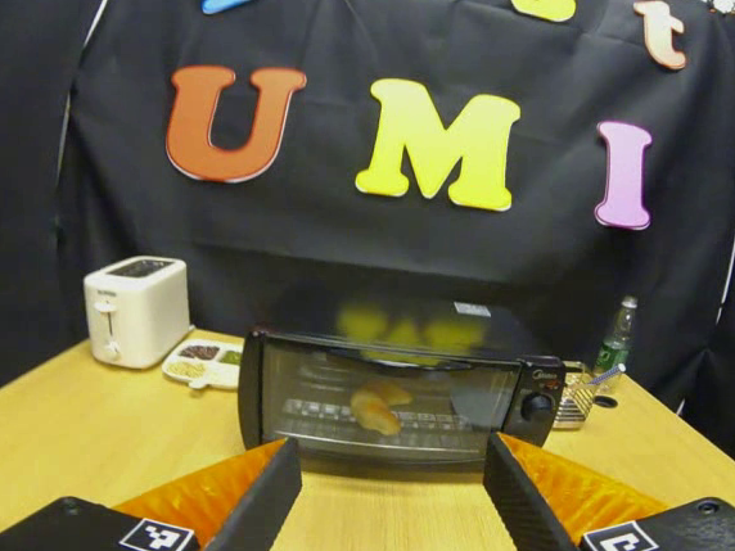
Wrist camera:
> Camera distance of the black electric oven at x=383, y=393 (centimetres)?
38.5cm
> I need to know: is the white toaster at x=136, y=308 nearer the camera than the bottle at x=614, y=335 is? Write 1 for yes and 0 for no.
1
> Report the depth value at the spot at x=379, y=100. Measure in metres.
0.813m
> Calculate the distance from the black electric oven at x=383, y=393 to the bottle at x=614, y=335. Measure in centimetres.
50.1cm
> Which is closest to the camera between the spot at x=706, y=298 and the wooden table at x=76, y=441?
the wooden table at x=76, y=441
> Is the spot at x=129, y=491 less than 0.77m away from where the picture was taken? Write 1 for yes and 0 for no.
1
